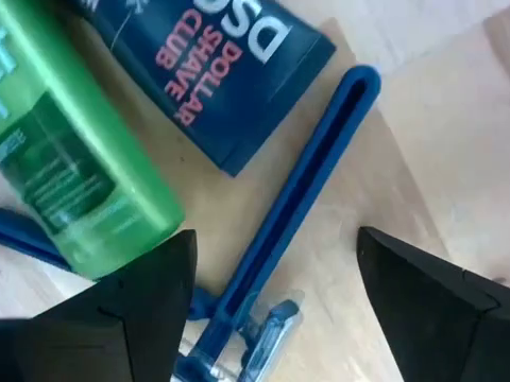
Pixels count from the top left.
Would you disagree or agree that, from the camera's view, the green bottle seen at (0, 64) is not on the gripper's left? Disagree
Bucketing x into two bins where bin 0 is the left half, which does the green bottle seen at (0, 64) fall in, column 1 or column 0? Column 0
